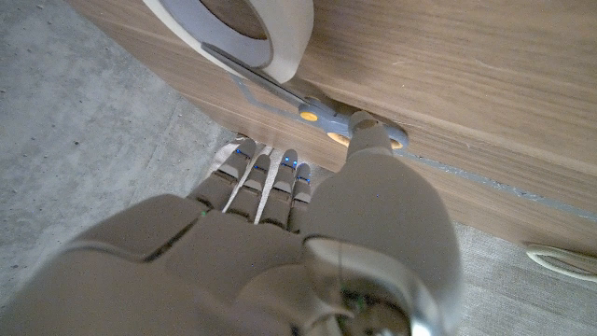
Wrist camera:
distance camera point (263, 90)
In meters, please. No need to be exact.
0.25 m.
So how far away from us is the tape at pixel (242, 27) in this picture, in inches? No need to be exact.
6 in.
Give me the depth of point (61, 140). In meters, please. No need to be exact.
0.29 m.
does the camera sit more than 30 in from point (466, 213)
Nope.
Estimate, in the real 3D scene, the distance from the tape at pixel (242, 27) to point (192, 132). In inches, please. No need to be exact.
16 in.
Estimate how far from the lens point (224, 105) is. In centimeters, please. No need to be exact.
37 cm.
